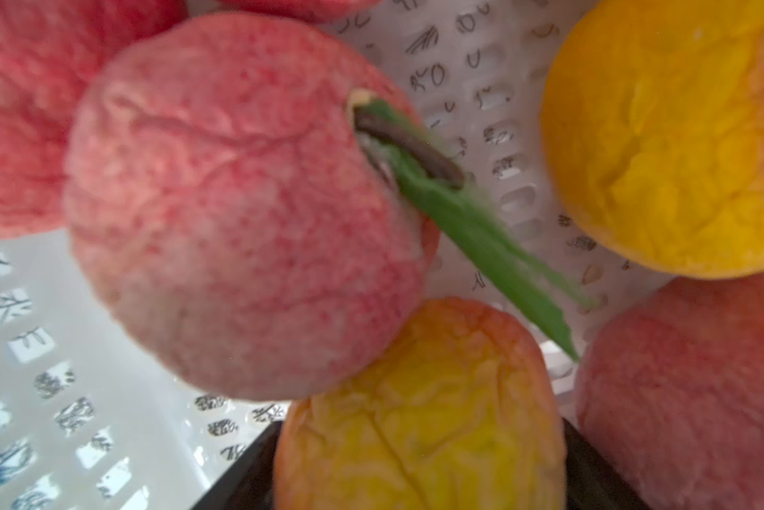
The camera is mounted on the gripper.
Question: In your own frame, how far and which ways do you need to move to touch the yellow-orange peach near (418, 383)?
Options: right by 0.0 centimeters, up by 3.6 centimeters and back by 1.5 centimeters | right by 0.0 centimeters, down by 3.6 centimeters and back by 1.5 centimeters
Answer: right by 0.0 centimeters, up by 3.6 centimeters and back by 1.5 centimeters

